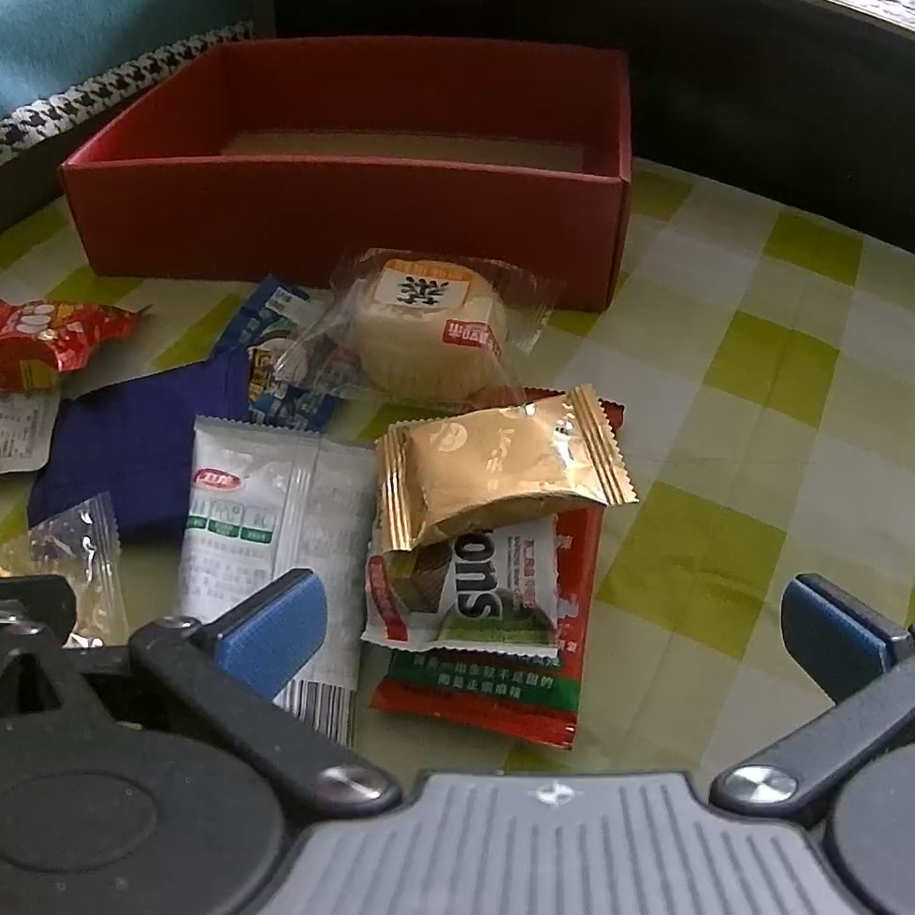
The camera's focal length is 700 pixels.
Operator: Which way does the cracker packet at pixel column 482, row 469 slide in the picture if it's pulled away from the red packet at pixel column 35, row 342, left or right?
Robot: Right.
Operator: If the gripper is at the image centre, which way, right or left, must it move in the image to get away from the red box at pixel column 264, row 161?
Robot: Right.
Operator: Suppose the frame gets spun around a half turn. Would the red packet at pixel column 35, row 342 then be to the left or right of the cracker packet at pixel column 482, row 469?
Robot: Right.
